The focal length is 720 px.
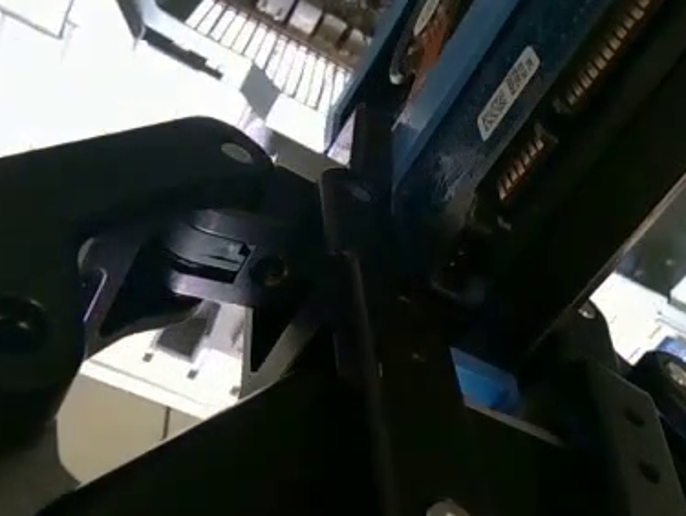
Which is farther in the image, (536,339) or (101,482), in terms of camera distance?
(536,339)

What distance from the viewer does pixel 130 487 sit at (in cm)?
6.5

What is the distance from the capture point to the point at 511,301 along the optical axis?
0.350 feet

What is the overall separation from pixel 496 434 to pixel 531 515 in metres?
0.011

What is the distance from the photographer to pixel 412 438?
72 mm

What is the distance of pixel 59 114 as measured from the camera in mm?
509

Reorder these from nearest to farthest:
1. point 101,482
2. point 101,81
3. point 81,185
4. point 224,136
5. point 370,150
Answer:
point 101,482 → point 81,185 → point 224,136 → point 370,150 → point 101,81

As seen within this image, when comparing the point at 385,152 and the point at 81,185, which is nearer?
the point at 81,185

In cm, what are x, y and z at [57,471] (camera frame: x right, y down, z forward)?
(-2.5, 1.9, 6.8)

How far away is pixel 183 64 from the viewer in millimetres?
320

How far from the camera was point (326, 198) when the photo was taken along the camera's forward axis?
0.358 ft

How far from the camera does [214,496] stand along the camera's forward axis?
6.7 cm

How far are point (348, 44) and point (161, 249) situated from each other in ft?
1.160

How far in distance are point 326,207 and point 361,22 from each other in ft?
1.149

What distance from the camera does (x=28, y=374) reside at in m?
0.064

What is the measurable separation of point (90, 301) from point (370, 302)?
33 millimetres

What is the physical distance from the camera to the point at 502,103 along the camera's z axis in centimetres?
10.7

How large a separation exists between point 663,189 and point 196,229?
62mm

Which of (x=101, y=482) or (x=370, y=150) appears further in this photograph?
(x=370, y=150)

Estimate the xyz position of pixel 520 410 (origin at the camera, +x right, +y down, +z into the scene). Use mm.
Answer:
(27, 23, 109)

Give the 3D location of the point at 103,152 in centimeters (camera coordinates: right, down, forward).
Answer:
(-2.9, -1.3, 9.1)

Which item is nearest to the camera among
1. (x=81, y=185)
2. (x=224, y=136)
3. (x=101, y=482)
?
(x=101, y=482)
